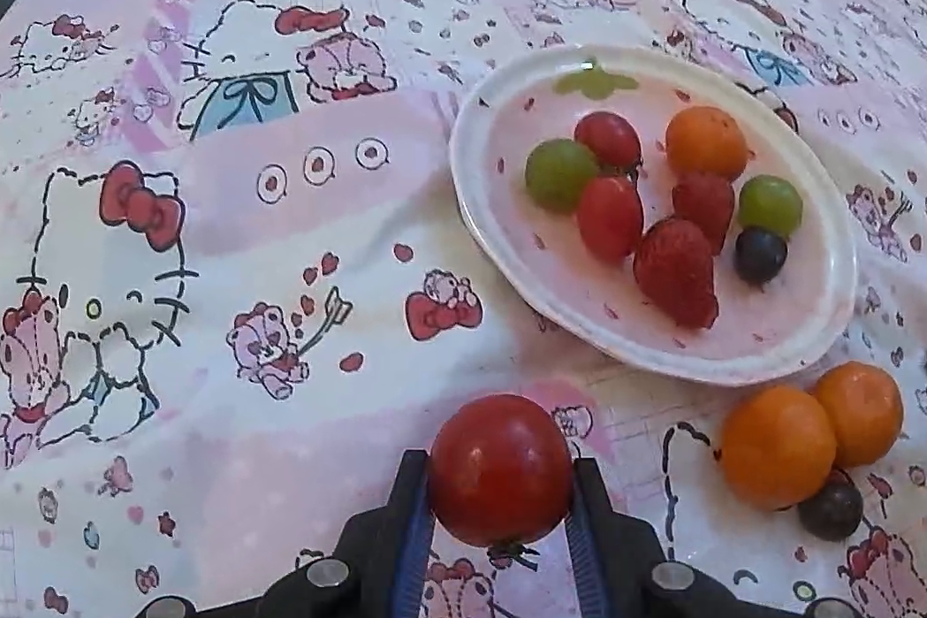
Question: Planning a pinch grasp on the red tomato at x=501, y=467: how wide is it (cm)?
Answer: 2.9 cm

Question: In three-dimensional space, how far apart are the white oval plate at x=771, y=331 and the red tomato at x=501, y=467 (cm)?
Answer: 15.9 cm

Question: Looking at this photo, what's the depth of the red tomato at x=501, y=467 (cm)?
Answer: 10.4 cm

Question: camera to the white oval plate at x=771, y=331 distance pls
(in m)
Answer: 0.210 m

